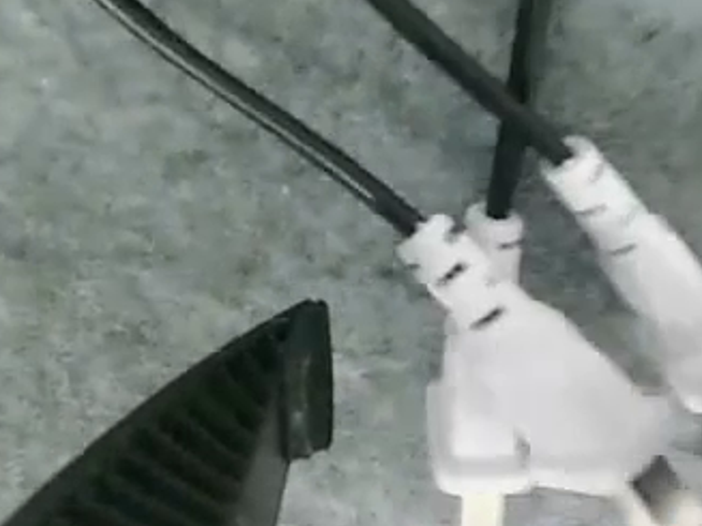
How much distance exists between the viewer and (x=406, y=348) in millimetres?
162

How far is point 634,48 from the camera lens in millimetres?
137

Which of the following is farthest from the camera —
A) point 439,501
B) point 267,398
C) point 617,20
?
point 439,501

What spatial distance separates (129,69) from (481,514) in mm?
86

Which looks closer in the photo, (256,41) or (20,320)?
(256,41)

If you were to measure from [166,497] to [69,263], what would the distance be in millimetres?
66

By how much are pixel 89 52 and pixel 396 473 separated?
0.288ft

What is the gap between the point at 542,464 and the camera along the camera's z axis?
138mm

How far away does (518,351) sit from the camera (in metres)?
0.135

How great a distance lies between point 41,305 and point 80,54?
43mm

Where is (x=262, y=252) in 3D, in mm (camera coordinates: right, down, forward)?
(-14, -2, 154)

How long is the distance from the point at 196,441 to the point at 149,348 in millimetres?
59

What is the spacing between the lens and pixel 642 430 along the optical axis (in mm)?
135

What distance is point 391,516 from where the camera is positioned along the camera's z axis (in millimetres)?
178

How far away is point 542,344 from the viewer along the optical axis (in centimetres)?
13.5

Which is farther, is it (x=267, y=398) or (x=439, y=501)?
(x=439, y=501)

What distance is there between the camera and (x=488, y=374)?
0.138 meters

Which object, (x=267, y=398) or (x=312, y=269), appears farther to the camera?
(x=312, y=269)

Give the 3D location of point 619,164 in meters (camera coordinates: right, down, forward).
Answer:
(0.041, -0.015, 0.145)

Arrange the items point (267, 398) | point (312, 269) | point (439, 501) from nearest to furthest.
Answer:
point (267, 398), point (312, 269), point (439, 501)

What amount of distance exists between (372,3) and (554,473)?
0.230 ft

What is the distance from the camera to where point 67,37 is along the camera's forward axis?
0.138 metres

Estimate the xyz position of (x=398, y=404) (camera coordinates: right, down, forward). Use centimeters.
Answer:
(0.8, 2.4, 16.7)
